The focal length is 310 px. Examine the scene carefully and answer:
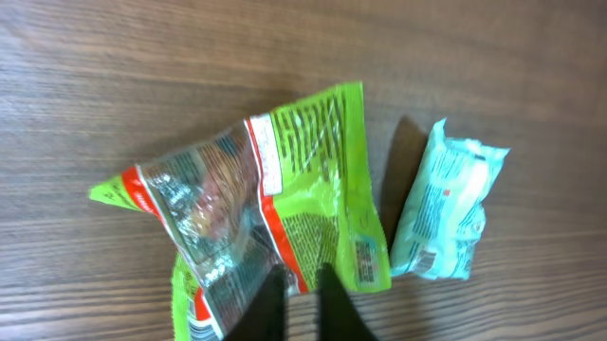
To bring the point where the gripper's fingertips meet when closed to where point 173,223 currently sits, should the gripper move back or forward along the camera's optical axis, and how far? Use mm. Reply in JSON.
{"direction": "forward", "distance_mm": 45}

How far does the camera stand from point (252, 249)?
17.4 cm

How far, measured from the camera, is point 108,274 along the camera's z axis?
0.598 ft

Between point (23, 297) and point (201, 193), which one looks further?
point (23, 297)

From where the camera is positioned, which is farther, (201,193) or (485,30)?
(485,30)

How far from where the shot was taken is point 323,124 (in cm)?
17.7

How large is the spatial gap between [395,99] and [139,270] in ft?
0.69

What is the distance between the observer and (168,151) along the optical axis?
18.3cm

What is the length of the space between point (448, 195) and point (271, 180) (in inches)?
5.30

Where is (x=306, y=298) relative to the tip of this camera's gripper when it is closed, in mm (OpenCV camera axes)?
(3, 63, 138)

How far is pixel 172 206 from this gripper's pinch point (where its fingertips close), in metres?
0.08

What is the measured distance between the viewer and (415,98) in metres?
0.24

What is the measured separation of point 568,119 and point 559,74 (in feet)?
0.16

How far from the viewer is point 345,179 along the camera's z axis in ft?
0.63

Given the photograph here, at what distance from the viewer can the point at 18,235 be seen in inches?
6.44

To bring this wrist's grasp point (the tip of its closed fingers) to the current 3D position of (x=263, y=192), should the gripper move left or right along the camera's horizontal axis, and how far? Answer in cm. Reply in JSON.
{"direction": "left", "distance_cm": 2.3}

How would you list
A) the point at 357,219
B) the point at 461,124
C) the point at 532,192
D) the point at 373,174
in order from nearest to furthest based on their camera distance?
the point at 357,219
the point at 373,174
the point at 461,124
the point at 532,192

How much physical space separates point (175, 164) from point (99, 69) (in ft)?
0.25

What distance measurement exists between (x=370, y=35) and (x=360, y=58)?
0.057ft

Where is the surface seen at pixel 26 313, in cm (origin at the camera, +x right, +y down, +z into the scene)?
(-15.6, 8.0, 17.1)

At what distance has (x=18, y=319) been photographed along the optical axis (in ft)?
0.56

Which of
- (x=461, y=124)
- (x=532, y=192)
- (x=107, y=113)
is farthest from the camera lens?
(x=532, y=192)

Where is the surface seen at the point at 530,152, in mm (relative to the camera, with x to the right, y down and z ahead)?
(218, -19, 294)

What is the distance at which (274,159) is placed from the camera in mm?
174

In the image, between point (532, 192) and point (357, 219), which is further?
point (532, 192)

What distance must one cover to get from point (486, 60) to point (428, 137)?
3.38 inches

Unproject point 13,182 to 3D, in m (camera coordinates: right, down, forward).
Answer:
(-0.152, 0.006, 0.159)
